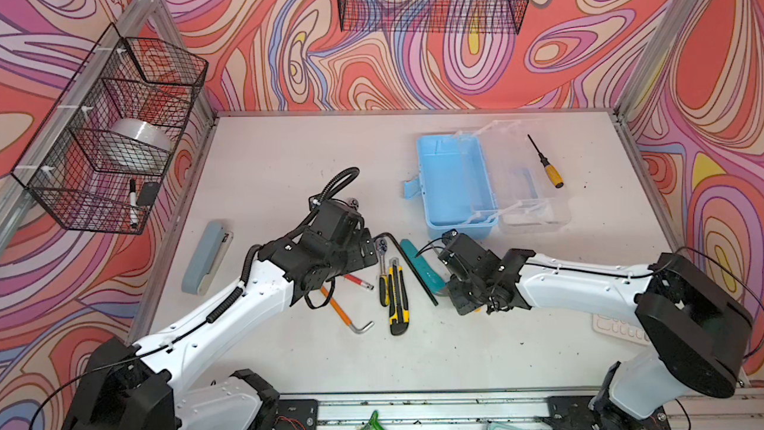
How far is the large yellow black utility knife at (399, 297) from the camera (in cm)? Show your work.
True span ≈ 15.3 cm
Opposite edges: (399, 259), (399, 335)
Apparent span = 335 - 259 = 76 px
Focal length ≈ 430 px
Depth = focal length * true span / apparent span = 430 * 15.3 / 76 = 86.6 cm
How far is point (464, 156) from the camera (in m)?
1.13
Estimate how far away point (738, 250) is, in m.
0.85
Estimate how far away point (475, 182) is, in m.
1.07
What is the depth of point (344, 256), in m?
0.73
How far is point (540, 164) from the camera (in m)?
0.98
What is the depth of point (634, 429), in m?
0.65
